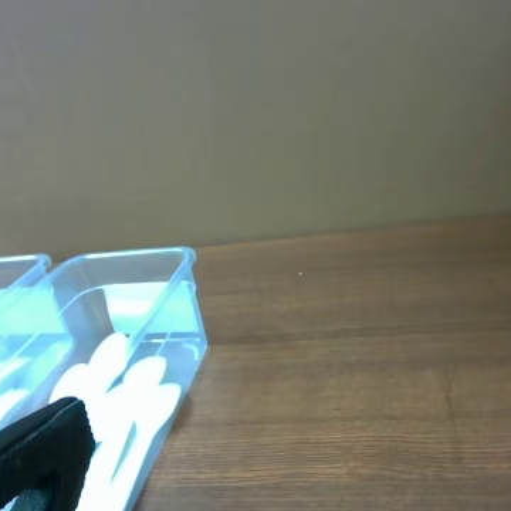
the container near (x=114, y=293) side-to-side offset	193 mm to the left
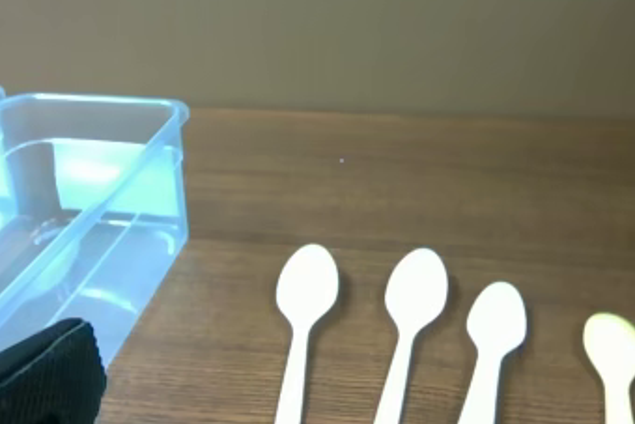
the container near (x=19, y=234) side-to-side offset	268 mm to the left
